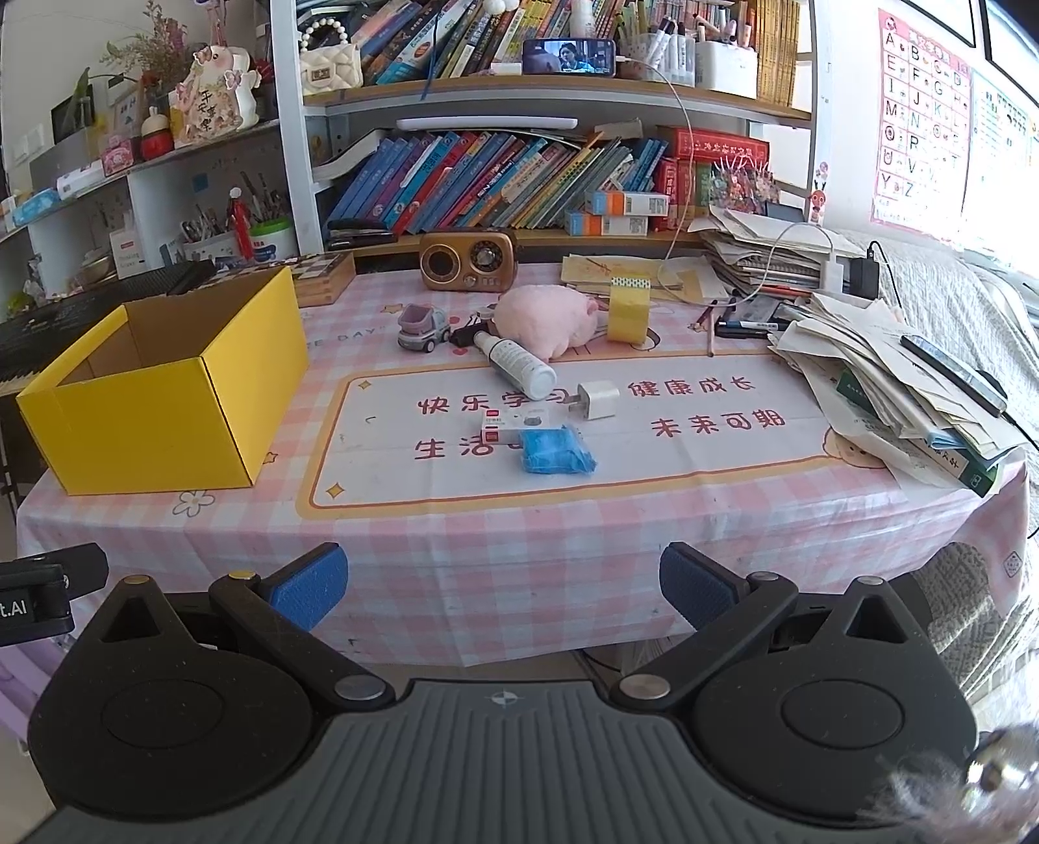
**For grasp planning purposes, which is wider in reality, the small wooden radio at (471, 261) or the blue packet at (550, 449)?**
The small wooden radio.

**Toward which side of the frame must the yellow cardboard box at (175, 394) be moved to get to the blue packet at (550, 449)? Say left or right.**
Right.

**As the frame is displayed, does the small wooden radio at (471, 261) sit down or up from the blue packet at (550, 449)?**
Up.

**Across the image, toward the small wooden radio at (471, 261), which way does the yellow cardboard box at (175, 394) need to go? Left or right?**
Right.

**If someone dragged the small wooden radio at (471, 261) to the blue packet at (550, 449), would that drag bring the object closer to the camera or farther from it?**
Closer.

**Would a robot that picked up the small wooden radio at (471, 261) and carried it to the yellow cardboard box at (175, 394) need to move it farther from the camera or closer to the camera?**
Closer.

